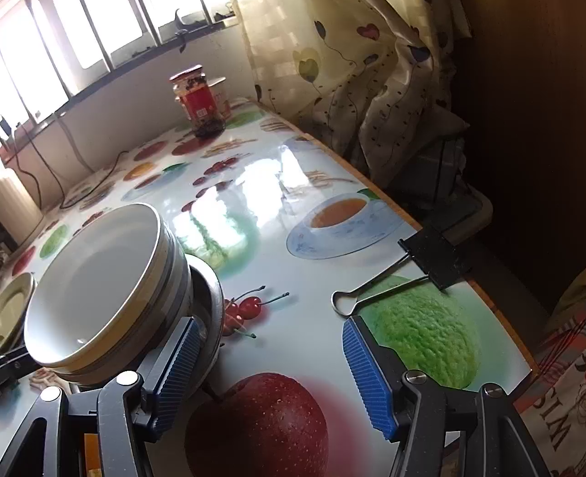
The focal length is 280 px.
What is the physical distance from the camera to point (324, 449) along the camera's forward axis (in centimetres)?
11.1

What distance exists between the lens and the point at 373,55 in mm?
485

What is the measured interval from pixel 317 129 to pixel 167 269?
531 mm

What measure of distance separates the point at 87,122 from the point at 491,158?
45.31 inches

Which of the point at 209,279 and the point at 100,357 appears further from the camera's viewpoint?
the point at 209,279

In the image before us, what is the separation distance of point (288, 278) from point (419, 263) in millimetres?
93

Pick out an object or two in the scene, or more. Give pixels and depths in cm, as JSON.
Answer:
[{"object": "curtain", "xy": [361, 51], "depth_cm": 48.6}, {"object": "black binder clip", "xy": [430, 257], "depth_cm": 17.8}]

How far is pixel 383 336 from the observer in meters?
0.149

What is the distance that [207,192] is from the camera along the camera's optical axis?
0.326m

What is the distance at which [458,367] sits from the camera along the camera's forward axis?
122mm

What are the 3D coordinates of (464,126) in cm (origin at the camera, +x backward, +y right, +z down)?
(-67.8, 51.5, -33.4)

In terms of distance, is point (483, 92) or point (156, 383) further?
point (483, 92)

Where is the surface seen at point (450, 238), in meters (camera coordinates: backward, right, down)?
(-0.604, 0.380, -0.003)

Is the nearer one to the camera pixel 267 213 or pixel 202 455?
pixel 202 455

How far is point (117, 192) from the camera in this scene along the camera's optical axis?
1.410 feet

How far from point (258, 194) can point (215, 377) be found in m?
0.190

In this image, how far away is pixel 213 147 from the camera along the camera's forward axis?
43.9cm

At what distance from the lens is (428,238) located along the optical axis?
0.189m
